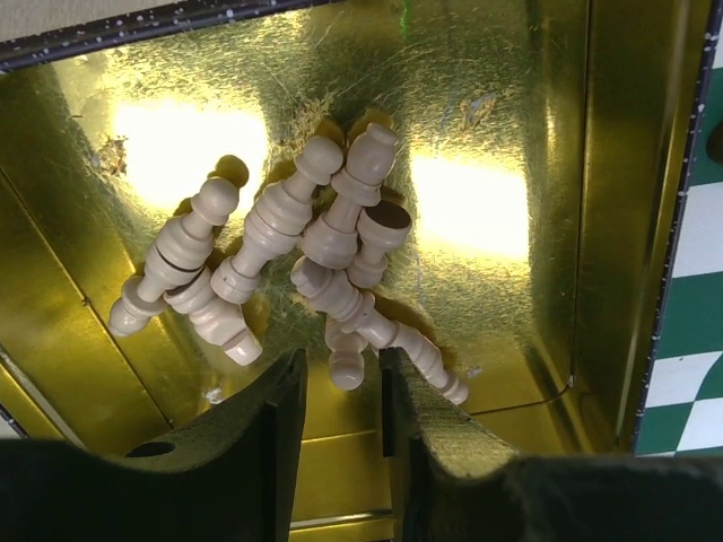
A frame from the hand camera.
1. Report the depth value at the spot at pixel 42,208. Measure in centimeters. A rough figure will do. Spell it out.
Fifteen centimetres
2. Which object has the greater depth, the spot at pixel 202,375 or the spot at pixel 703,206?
The spot at pixel 202,375
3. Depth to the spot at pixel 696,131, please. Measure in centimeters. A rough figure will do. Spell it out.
Nine centimetres
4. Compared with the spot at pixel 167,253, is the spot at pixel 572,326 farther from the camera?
Yes
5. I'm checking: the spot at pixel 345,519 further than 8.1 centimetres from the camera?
Yes
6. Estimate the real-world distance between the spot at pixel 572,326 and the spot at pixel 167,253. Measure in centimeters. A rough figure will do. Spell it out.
Fourteen centimetres
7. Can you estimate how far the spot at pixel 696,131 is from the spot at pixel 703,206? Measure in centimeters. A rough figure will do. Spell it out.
Nine centimetres
